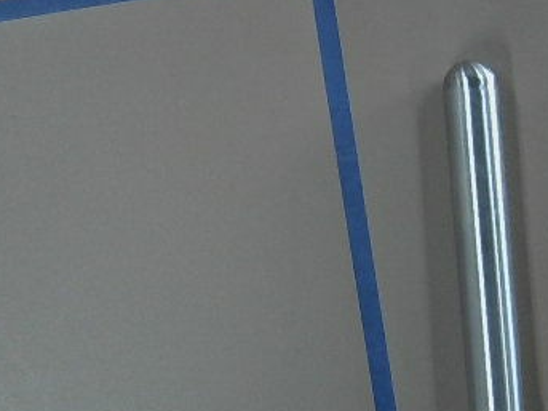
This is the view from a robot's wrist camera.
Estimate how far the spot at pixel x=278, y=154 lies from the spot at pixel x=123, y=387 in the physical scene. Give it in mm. 135 millimetres.
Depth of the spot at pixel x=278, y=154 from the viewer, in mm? 349 millimetres.
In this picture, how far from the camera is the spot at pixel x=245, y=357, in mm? 363 millimetres.
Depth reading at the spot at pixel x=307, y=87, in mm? 344 millimetres.
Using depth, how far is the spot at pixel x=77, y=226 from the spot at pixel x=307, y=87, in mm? 127 millimetres.
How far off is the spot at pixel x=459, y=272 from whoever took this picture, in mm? 345 millimetres.
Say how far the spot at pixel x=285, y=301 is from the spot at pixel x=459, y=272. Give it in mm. 83 millimetres.
